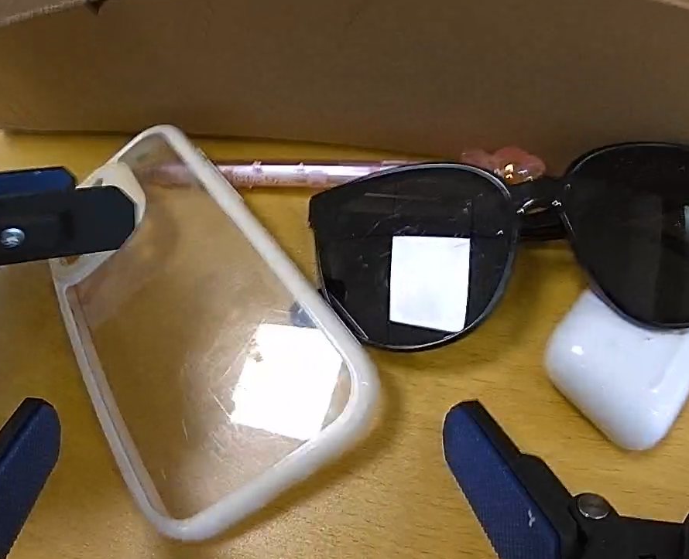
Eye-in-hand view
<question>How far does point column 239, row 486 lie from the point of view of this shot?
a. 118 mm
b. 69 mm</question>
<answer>a. 118 mm</answer>
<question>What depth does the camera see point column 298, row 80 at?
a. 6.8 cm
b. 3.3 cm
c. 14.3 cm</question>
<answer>c. 14.3 cm</answer>
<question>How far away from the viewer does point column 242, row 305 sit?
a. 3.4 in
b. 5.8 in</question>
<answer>b. 5.8 in</answer>
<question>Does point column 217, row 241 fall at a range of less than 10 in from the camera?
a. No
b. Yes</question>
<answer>b. Yes</answer>
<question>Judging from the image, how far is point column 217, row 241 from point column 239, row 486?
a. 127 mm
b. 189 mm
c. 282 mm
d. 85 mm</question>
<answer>d. 85 mm</answer>
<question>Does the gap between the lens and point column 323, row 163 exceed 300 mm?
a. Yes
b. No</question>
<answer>b. No</answer>
